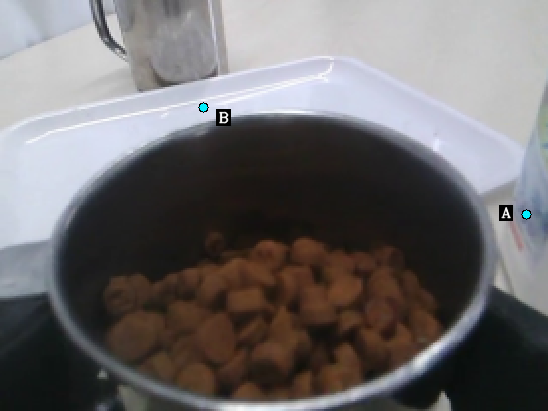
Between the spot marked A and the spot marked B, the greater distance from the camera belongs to the spot marked B.
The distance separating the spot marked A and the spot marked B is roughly 21.8 centimetres.
